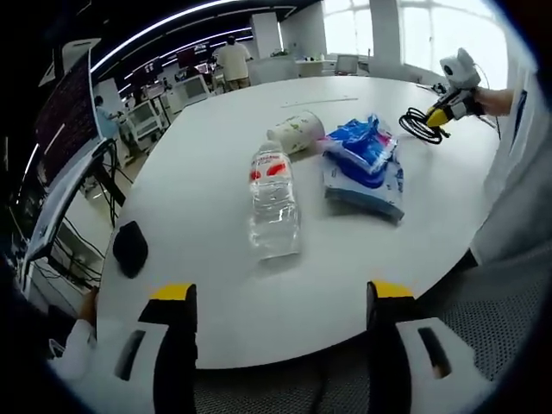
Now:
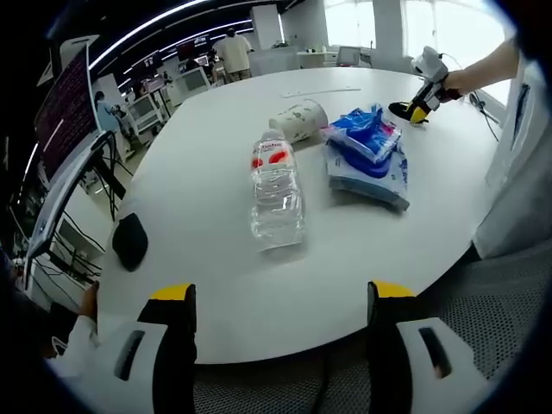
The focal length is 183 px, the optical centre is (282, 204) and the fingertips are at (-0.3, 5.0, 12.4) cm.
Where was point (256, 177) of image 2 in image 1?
[254, 188]
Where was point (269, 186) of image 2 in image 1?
[266, 198]
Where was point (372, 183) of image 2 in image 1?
[367, 193]
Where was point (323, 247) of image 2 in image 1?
[318, 255]
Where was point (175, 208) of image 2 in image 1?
[175, 217]
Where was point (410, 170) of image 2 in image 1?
[405, 180]
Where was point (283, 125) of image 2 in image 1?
[281, 136]
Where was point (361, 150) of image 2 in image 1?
[357, 162]
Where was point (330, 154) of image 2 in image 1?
[327, 165]
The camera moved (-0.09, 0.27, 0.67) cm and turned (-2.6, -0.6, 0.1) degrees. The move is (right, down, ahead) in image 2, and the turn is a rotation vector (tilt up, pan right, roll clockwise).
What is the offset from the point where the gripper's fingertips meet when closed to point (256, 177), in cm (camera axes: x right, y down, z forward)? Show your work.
Same point in image 1: (254, 188)
Lens distortion: small
Without the rotation = (254, 188) rotated by (2.6, 0.6, -0.1) degrees = (256, 180)
Disparity in y = 180 - 177 = 3 px, too small to triangulate
Depth by eye ≈ 18.4 cm
Right of the camera = (x - centre x) × depth / focal length = (256 - 282) × 18.4 / 183 = -2.6 cm
Down from the camera = (y - centre y) × depth / focal length = (177 - 204) × 18.4 / 183 = -2.7 cm
Offset = (right, down, depth) - fingertips = (-2.6, -2.7, 18.4) - (-0.3, 5.0, 12.4) = (-2.3, -7.7, 6.0) cm
If I closed now, would that point be between the fingertips? no
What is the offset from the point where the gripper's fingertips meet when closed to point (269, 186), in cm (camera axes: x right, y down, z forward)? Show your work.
Same point in image 1: (266, 198)
Lens distortion: small
Without the rotation = (266, 198) rotated by (2.6, 0.6, -0.1) degrees = (268, 190)
Disparity in y = 190 - 186 = 4 px, too small to triangulate
Depth by eye ≈ 17.9 cm
Right of the camera = (x - centre x) × depth / focal length = (269 - 282) × 17.9 / 183 = -1.3 cm
Down from the camera = (y - centre y) × depth / focal length = (186 - 204) × 17.9 / 183 = -1.8 cm
Offset = (right, down, depth) - fingertips = (-1.3, -1.8, 17.9) - (-0.3, 5.0, 12.4) = (-1.0, -6.8, 5.5) cm
If I closed now, would that point be between the fingertips? no
